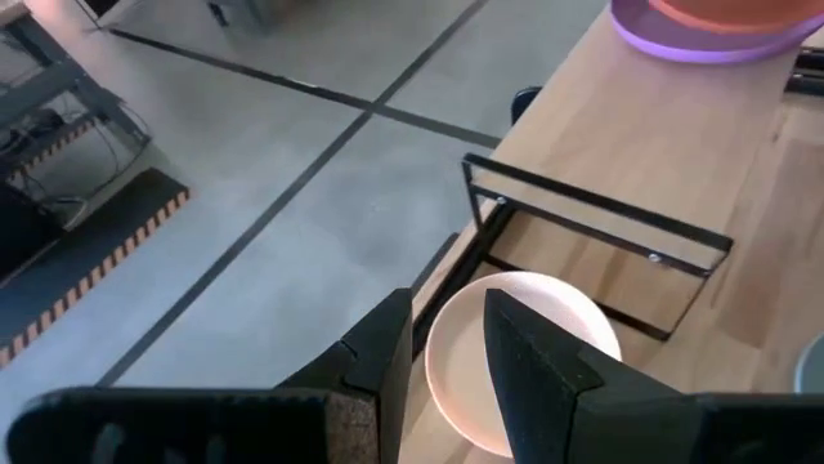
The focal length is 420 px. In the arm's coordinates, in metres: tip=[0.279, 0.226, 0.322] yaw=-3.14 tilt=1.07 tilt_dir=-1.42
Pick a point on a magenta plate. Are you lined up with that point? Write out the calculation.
Magenta plate: at (664, 39)
Where the gripper would land if it went straight down: below the image
Error right in the image ≈ 0.209 m
Error up in the image ≈ 0.365 m
Image right, in the arm's axes = (cos(yaw), sin(yaw)) = (cos(-3.14), sin(-3.14)) = (-1.000, -0.002)
Image up, in the arm's axes = (-sin(yaw), cos(yaw)) = (0.002, -1.000)
Move = error right × image right + error up × image up = 0.209 × (-1.000, -0.002) + 0.365 × (0.002, -1.000) = (-0.208, -0.365) m
Target = tip + move = (0.279, 0.226) + (-0.208, -0.365) = (0.071, -0.139) m
Length of the move = √((-0.208)² + (-0.365)²) = 0.420 m
Lined up (within 0.02 m)? 0.420 ≥ 0.02, so no
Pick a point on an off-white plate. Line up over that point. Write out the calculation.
Off-white plate: at (458, 379)
Where the gripper would land if it went straight down: below the image
Error right in the image ≈ -0.051 m
Error up in the image ≈ 0.106 m
Image right, in the arm's axes = (cos(yaw), sin(yaw)) = (cos(-3.14), sin(-3.14)) = (-1.000, -0.002)
Image up, in the arm's axes = (-sin(yaw), cos(yaw)) = (0.002, -1.000)
Move = error right × image right + error up × image up = -0.051 × (-1.000, -0.002) + 0.106 × (0.002, -1.000) = (0.051, -0.106) m
Target = tip + move = (0.279, 0.226) + (0.051, -0.106) = (0.330, 0.120) m
Length of the move = √(0.051² + (-0.106)²) = 0.118 m
Already lined up (within 0.02 m)? 0.118 ≥ 0.02, so no
